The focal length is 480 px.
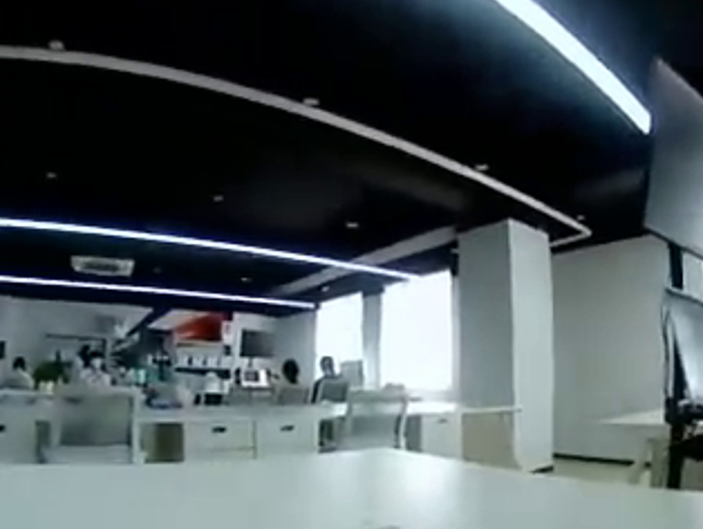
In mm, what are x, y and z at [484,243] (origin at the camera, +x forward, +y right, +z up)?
(4835, 1388, 248)

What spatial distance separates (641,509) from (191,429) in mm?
2247

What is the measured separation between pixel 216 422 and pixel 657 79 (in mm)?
2437

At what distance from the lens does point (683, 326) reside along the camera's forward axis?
0.810m

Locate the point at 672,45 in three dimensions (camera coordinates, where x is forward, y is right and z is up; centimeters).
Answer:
(224.9, 193.2, 151.4)

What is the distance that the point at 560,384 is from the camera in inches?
186.34

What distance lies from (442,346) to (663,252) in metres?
2.922

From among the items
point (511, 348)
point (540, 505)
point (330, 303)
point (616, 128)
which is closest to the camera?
point (540, 505)

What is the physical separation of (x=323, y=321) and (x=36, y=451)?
16.829 ft

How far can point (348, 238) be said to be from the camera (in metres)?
5.778

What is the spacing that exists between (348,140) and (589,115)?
1881mm

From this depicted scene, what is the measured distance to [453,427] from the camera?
10.413 feet

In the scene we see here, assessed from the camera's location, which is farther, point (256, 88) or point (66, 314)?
point (66, 314)

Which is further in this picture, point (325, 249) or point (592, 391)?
point (325, 249)

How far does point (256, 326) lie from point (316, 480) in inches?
233.10

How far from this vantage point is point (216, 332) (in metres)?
6.562

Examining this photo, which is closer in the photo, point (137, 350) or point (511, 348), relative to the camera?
point (511, 348)

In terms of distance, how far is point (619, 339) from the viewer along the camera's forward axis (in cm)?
434.6

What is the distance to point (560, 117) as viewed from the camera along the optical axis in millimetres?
3227

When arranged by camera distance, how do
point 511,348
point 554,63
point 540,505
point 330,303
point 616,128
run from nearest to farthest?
point 540,505 < point 554,63 < point 616,128 < point 511,348 < point 330,303

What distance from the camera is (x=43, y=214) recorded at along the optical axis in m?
4.403

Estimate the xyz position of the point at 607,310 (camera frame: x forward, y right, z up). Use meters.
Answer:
(4.536, 2.751, -0.410)

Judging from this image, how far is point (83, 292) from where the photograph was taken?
627.6 centimetres
